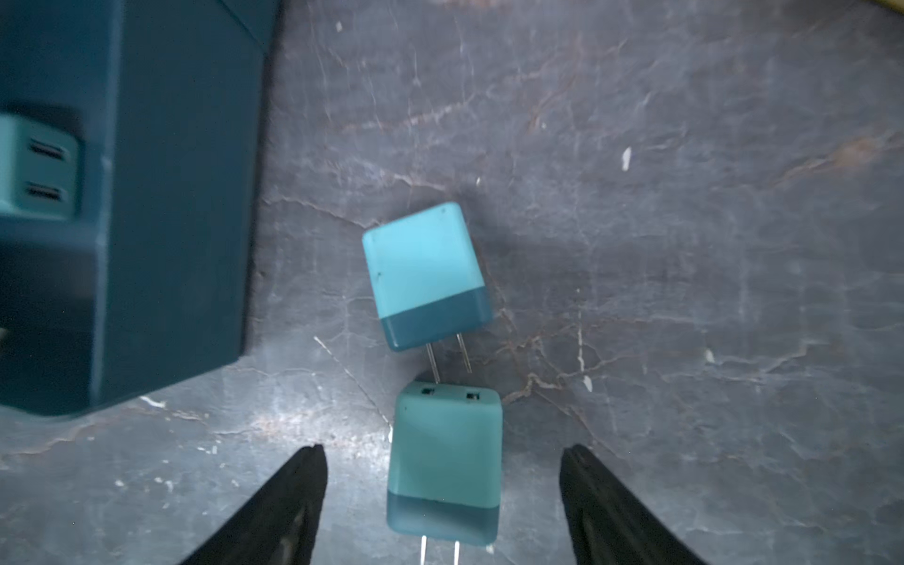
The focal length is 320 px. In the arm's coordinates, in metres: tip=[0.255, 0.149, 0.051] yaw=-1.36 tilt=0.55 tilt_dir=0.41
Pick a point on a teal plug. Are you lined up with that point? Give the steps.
Teal plug: at (444, 497)
Where the gripper would land: (450, 437)
Offset right in the image ≈ -0.002 m
Offset up in the image ≈ -0.019 m
Image right, in the arm's axes = (cos(yaw), sin(yaw)) = (cos(-1.36), sin(-1.36)) = (0.209, -0.978)
Image up, in the arm's axes = (-sin(yaw), cos(yaw)) = (0.978, 0.209)
Move = offset right · image right + offset up · image up = -0.002 · (0.209, -0.978) + (-0.019) · (0.978, 0.209) = (-0.019, -0.002) m
Goal = tip + move = (0.255, 0.149) + (-0.019, -0.002) = (0.236, 0.147) m
Length of the move = √((-0.019)² + (-0.002)²) = 0.019 m
Lined up (within 0.02 m)? 0.019 < 0.02, so yes
